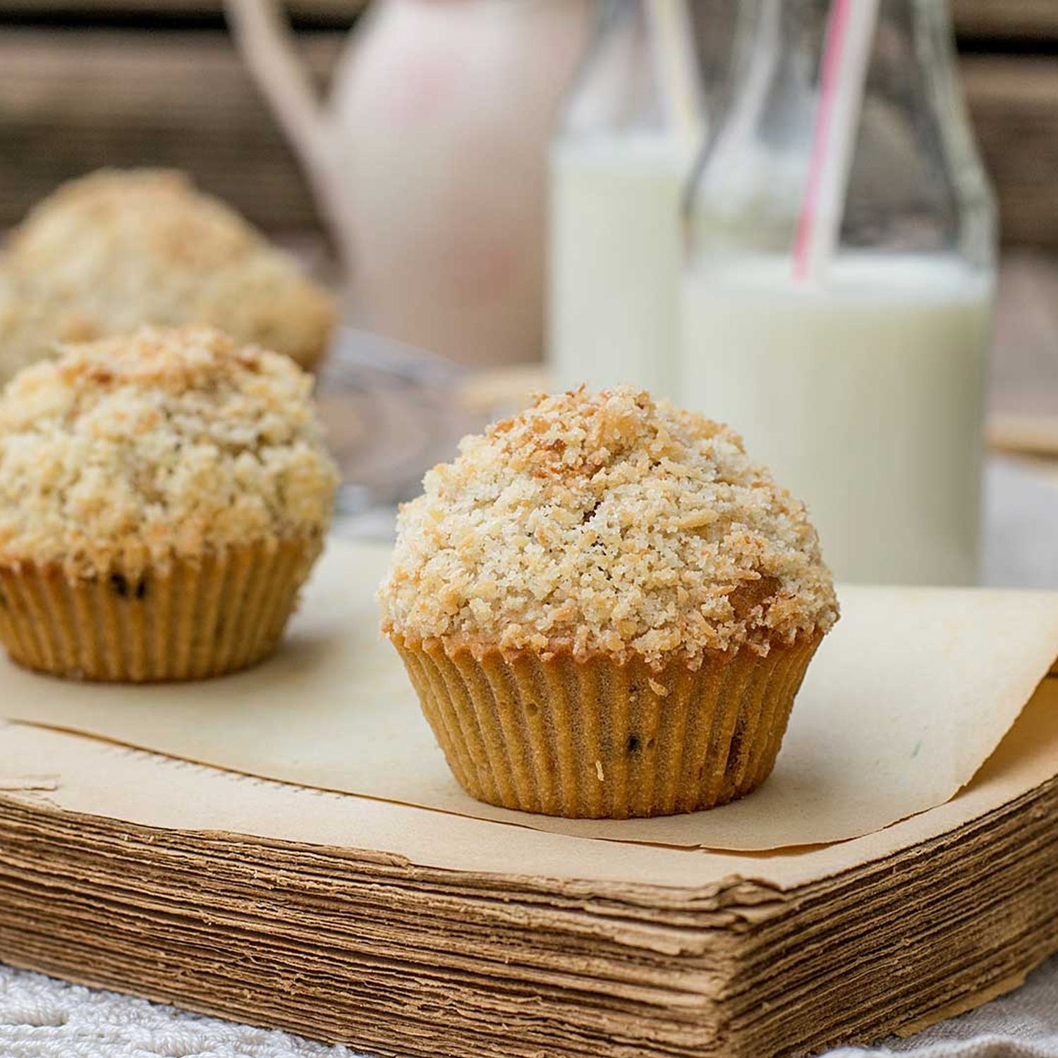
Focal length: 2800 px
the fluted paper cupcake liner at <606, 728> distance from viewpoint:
17.8 inches
